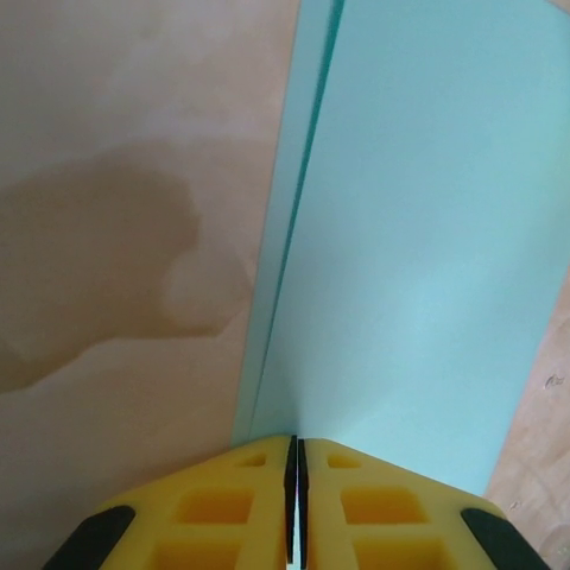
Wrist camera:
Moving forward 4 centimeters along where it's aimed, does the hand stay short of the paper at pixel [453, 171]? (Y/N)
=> N.
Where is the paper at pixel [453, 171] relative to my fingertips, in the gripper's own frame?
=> Right by 2.9 centimeters; up by 5.3 centimeters; forward by 1.9 centimeters.
